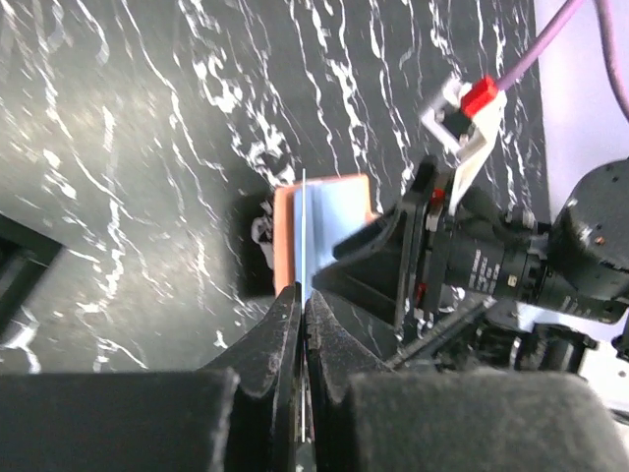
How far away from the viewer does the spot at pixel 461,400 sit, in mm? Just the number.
32
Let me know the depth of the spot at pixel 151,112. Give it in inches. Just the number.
11.9
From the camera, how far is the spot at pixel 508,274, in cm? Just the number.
26.9
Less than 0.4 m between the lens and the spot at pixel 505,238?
Yes
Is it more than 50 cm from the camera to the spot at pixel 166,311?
No
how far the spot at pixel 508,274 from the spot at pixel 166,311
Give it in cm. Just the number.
24.4
